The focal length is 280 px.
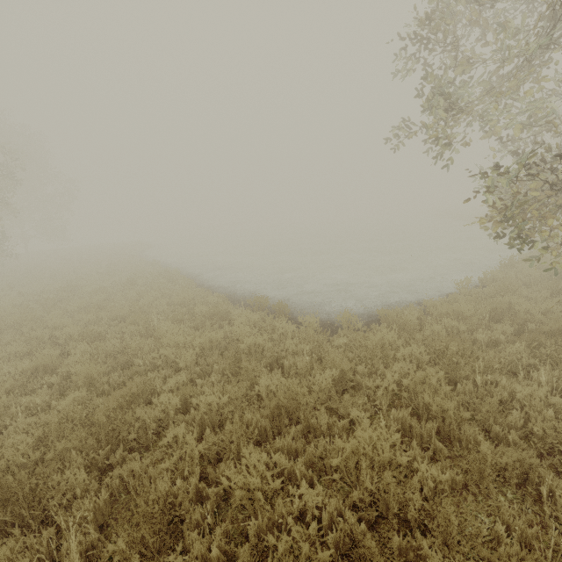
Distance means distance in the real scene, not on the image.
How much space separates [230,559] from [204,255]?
23.3 meters

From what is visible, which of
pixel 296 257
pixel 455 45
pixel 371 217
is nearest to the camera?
pixel 455 45

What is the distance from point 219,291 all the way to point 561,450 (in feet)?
35.2

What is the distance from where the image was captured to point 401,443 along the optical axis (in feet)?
12.3

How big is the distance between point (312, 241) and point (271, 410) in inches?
1088

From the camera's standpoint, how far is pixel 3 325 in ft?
28.4

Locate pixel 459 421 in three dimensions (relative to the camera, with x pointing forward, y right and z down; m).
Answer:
(3.79, 2.41, 1.90)

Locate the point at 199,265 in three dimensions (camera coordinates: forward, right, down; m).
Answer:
(19.45, -5.62, -1.06)

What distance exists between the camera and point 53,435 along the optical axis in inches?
152

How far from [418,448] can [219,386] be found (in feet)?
10.1

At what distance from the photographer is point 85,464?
3.58 m

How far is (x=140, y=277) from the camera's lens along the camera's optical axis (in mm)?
13656

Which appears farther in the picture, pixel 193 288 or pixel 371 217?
pixel 371 217

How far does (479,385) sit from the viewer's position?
14.2 feet

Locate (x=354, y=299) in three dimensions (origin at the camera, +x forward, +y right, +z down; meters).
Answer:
(9.85, 2.57, 0.66)

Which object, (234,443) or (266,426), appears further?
(266,426)

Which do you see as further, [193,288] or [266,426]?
[193,288]

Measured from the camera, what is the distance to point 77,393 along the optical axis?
4719mm

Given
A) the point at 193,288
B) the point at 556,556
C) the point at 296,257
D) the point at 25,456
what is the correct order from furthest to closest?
the point at 296,257, the point at 193,288, the point at 25,456, the point at 556,556

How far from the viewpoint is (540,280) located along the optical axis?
28.5 feet

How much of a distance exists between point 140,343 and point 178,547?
452 cm
